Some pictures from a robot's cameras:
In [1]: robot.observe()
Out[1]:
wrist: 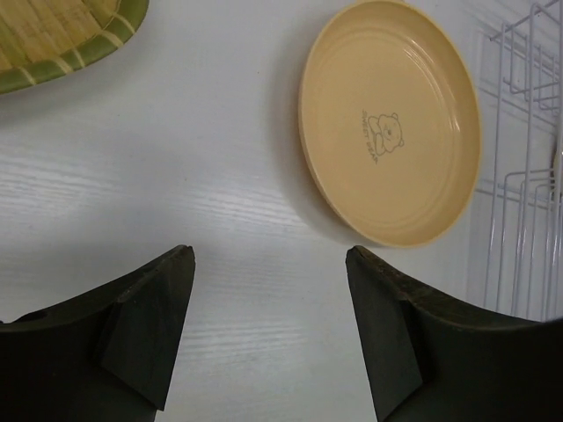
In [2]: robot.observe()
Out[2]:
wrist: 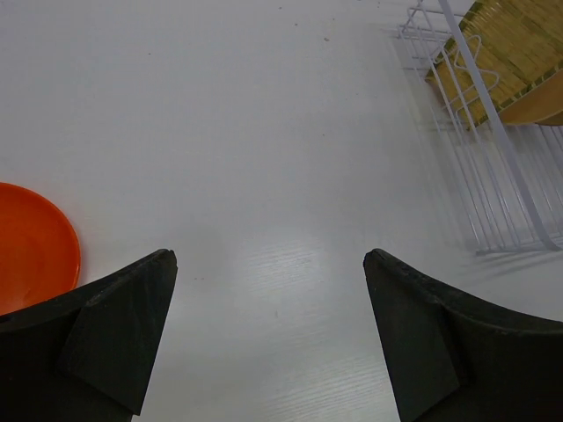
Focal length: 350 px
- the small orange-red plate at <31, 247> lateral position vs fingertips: 8.3 inches left.
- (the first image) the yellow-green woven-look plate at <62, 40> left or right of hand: Left.
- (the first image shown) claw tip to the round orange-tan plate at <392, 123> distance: 8.0 inches.
